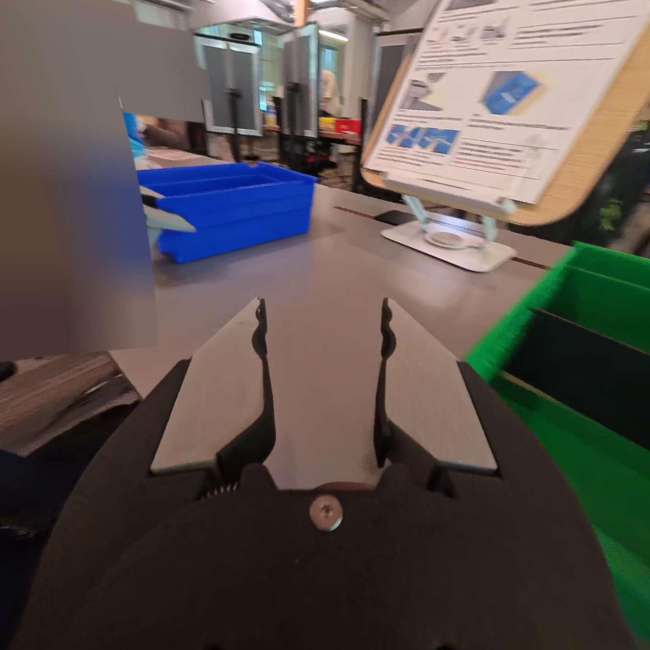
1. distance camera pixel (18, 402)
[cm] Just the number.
108.2
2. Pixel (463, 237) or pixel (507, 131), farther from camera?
pixel (463, 237)
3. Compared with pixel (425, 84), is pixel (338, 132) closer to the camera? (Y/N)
N
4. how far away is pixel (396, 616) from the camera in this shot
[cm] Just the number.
3.9
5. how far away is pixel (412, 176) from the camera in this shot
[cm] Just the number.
44.7
